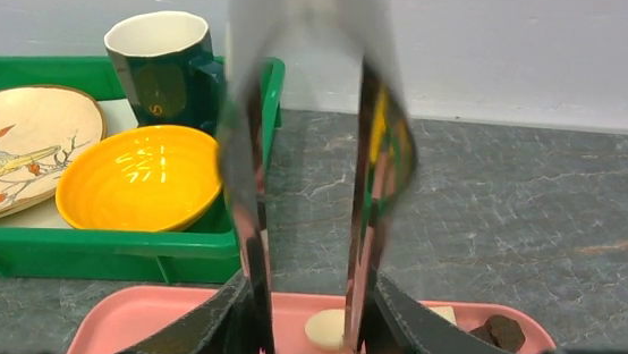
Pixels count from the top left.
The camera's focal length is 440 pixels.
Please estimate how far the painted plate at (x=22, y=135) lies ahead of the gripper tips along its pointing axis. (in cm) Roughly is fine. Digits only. 25
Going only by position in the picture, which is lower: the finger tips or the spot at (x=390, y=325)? the spot at (x=390, y=325)
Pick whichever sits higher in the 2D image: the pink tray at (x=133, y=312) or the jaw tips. the jaw tips
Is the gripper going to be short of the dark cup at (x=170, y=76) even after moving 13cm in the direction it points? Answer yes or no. yes
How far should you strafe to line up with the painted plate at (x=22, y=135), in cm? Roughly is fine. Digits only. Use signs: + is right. -28
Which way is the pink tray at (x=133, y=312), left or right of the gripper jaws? left
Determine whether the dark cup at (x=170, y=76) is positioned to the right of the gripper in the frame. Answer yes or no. no
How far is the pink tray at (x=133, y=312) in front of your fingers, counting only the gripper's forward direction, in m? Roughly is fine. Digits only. 0.06
